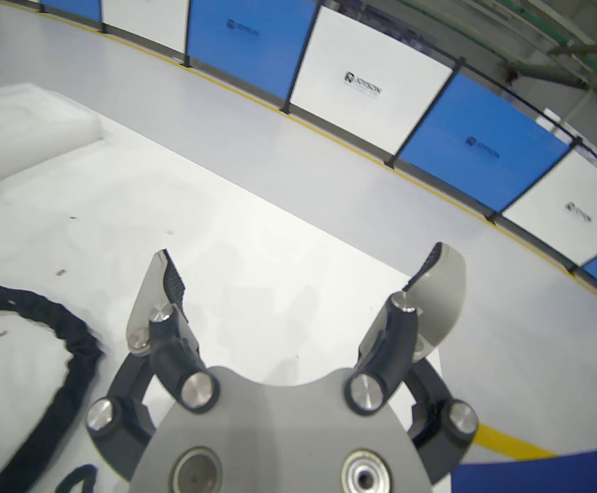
Q1. the depth at the surface at (438, 177)?
A1. Around 2.56 metres

Q2. Depth to the surface at (283, 290), please.
A2. Around 0.34 metres

Q3. How far is the surface at (147, 310) located from the surface at (394, 154)?
A3. Around 2.98 metres

Q4. Which is nearer to us in this shot, the surface at (147, 310) or the surface at (190, 173)?
A4. The surface at (147, 310)

Q5. Distance of the surface at (364, 176) from the lens?
A5. Around 2.22 metres

Q6. What depth would a depth sensor at the camera report for the surface at (394, 154)?
A6. Around 2.57 metres

Q7. What's the straight distance from the surface at (283, 290) over to the surface at (80, 66)?
A7. Around 3.01 metres

Q8. Find the distance between the surface at (80, 66) and the camera.
A8. Around 1.91 metres

